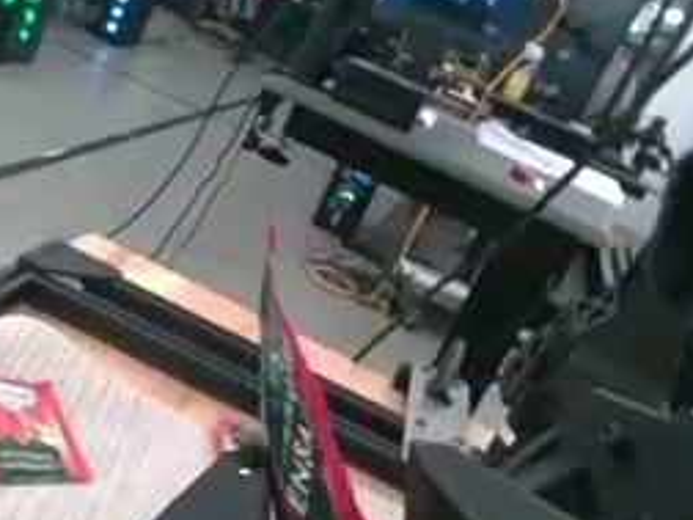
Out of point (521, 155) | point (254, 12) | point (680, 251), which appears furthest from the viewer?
point (254, 12)

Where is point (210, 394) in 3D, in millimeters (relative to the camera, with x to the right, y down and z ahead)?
(-93, 91, 590)

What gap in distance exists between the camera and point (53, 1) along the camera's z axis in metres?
4.817

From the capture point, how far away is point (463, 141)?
123.1 centimetres

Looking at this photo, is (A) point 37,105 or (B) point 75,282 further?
(A) point 37,105

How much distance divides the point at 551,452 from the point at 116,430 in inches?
13.77

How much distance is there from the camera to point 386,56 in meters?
1.136

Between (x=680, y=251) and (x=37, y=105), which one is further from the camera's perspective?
(x=37, y=105)

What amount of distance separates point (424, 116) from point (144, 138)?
11.275ft

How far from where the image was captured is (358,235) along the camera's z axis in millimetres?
3948

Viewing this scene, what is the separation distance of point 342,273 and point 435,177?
8.686 ft

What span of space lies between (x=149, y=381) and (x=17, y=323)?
9.7 centimetres

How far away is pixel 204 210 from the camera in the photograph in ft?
12.123

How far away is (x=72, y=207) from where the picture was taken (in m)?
3.189

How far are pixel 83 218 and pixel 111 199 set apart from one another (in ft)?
1.015

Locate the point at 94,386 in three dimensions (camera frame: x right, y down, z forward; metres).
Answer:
(-0.153, 0.077, 0.524)

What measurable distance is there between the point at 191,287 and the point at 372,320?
2.686 metres

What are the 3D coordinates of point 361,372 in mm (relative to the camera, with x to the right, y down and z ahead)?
(10, 92, 724)

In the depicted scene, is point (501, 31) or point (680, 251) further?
point (501, 31)

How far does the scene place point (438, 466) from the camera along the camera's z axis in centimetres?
9.6

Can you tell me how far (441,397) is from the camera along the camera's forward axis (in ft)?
2.333

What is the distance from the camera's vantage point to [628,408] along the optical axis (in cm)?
19.4

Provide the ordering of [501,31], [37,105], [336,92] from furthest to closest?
[37,105], [501,31], [336,92]
